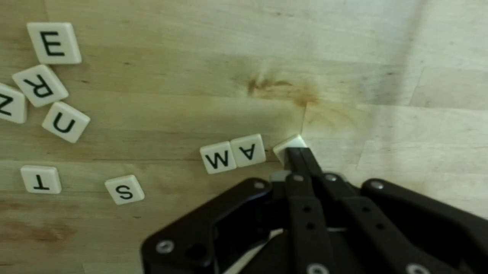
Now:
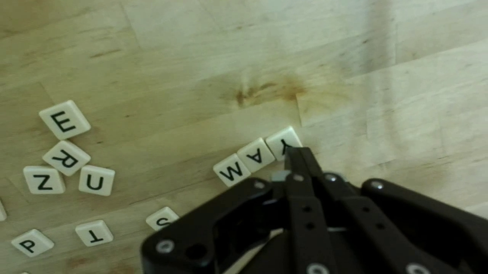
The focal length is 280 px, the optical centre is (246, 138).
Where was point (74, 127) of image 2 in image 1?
[63, 54]
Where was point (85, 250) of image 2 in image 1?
[23, 195]
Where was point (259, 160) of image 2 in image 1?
[250, 156]
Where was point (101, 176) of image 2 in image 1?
[73, 119]
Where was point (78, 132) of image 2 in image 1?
[65, 61]
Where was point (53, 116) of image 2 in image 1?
[43, 34]
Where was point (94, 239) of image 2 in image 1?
[39, 186]
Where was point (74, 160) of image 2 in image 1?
[49, 92]
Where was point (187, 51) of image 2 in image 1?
[217, 18]
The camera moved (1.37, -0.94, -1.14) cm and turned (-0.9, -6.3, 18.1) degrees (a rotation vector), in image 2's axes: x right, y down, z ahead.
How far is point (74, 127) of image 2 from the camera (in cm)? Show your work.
Same point in image 1: (63, 54)
Lens distortion: small
Without the rotation = (63, 54) rotated by (0.9, 6.3, -18.1) degrees = (87, 108)
Shift in y = 108 - 127 = -19 px
Pixels from centre = 108 - 138 = -30 px
Depth = (focal length × move down - pixels from centre × move ahead) / shift = (280 × (-0.94) - (-30) × (-1.14)) / (-19) = (-263.2 - 34.2) / (-19) = -297.4 / (-19) = 15.7 cm
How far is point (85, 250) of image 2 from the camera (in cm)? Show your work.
Same point in image 1: (23, 195)
Lens distortion: small
Without the rotation = (23, 195) rotated by (0.9, 6.3, -18.1) degrees = (95, 243)
Shift in x = 95 - 85 = 10 px
Pixels from centre = 95 - 246 = -151 px
Depth = (focal length × move right - pixels from centre × move ahead) / shift = (280 × 1.37 - (-151) × (-1.14)) / 10 = (383.6 - 172.14) / 10 = 211.46 / 10 = 21.1 cm
